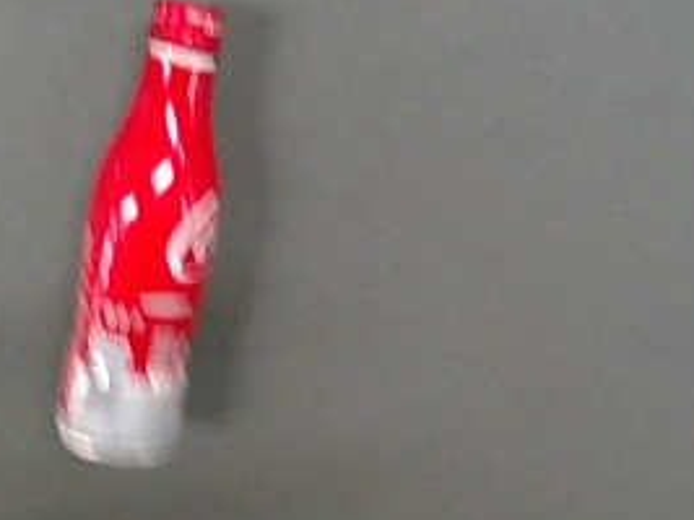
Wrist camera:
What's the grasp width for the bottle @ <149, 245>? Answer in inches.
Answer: Approximately 2.0 inches.
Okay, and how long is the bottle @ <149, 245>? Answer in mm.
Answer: It's about 192 millimetres long.
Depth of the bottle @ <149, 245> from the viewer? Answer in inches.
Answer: 15.3 inches or so.
